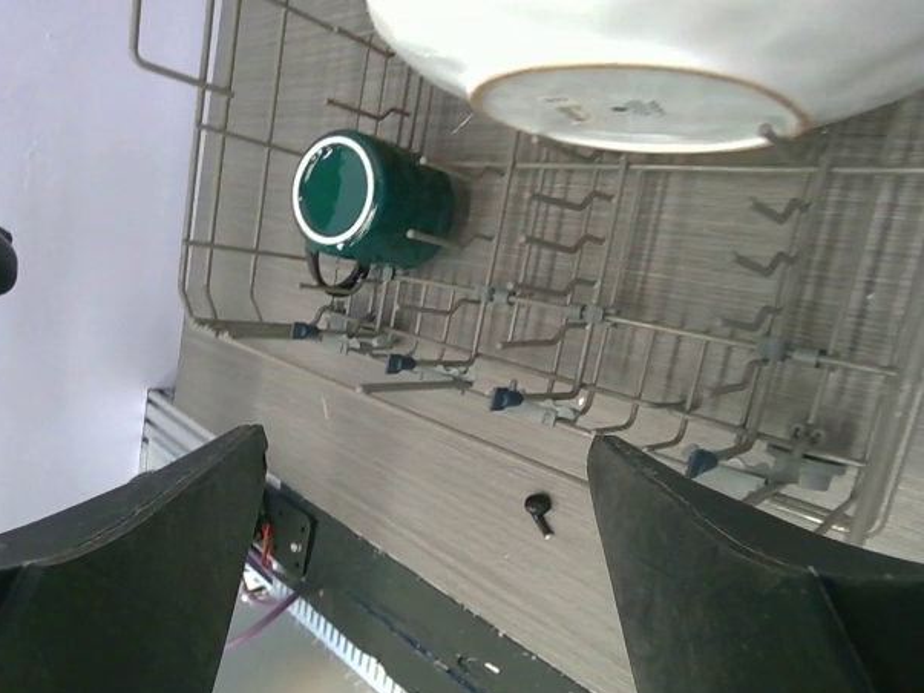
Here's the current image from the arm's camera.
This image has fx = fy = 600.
With respect to the gripper, is the green mug located on the left or on the right? Left
i need the depth for the green mug 0.377m
